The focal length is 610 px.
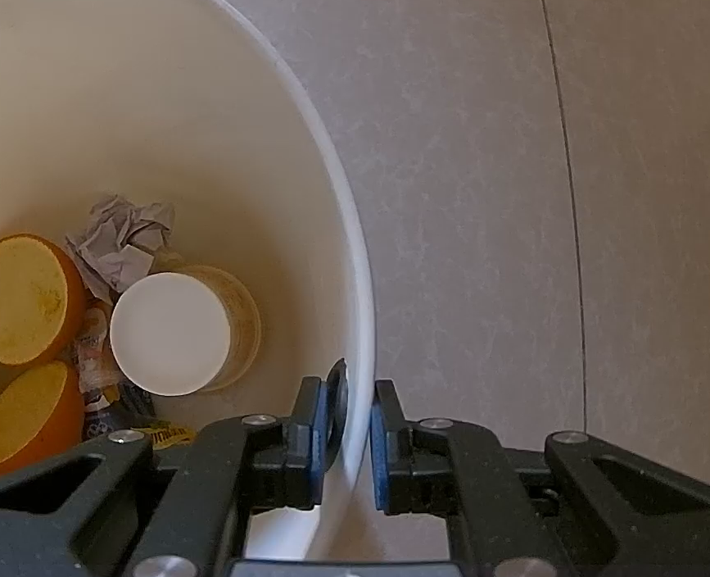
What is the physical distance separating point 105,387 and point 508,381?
0.247 metres

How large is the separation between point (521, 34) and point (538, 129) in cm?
7.8

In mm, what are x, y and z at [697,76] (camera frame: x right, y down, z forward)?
(284, -175, 425)

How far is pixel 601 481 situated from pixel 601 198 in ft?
1.181

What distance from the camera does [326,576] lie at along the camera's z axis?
6.1cm

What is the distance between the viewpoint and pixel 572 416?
0.375 m

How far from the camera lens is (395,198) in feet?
1.248

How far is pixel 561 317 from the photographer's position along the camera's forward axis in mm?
383

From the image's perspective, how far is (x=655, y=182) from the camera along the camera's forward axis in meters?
0.406

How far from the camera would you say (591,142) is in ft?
1.324

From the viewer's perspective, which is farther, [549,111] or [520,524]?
[549,111]

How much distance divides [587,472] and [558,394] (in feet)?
1.027

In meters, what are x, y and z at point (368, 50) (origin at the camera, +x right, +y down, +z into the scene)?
(0.009, -0.163, 0.394)

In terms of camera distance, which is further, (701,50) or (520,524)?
(701,50)

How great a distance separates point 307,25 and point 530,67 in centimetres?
16.2

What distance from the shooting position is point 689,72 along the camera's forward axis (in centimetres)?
42.4

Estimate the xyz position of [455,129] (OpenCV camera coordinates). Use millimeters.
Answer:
(67, -106, 392)

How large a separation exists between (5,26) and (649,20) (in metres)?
0.468

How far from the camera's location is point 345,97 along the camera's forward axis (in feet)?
1.269

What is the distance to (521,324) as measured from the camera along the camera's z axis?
0.378m
